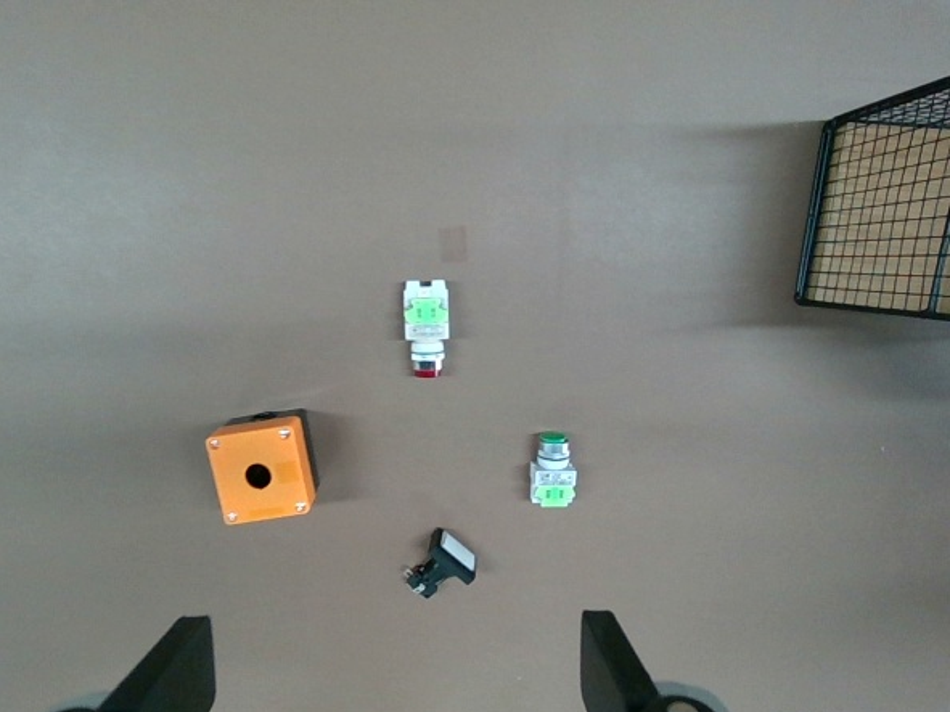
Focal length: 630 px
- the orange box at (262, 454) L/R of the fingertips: left
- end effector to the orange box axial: 0.34m
